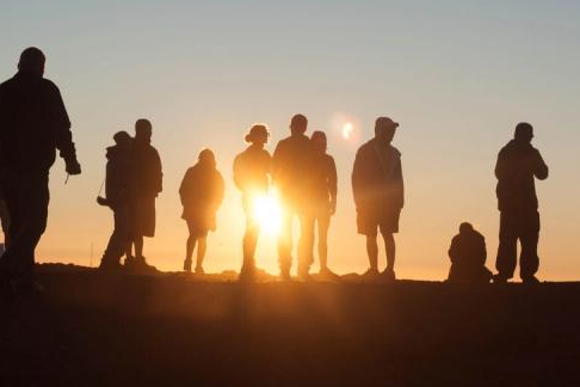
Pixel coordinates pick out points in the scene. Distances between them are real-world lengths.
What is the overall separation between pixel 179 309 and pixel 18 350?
96.7 inches

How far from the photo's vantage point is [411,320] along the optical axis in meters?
13.7

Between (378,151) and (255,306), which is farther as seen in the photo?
(378,151)

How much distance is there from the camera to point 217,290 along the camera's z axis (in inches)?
623

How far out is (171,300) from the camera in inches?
581

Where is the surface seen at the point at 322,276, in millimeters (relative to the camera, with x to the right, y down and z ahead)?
(440, 1111, 19483)

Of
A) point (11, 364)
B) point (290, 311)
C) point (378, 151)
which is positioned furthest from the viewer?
point (378, 151)

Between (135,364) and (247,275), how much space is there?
252 inches

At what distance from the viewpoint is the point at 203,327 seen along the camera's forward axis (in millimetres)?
13060

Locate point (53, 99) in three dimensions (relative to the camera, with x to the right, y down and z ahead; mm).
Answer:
(-2356, -932, 14471)

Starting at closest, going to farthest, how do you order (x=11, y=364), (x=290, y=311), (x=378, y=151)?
1. (x=11, y=364)
2. (x=290, y=311)
3. (x=378, y=151)

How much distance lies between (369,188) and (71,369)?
8.23 m

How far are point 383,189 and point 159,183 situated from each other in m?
3.24

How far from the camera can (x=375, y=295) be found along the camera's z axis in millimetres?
15507

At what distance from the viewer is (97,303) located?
14323mm

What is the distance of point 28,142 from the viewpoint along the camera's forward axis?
14.3m

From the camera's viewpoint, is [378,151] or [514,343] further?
[378,151]

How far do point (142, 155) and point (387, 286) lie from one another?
4.62 meters

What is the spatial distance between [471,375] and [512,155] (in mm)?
7355

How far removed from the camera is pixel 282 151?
61.4 ft

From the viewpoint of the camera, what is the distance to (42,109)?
14.4 m

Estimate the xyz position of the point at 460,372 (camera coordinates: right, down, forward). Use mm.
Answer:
(1373, 1441, 11740)

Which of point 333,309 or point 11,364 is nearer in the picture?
point 11,364
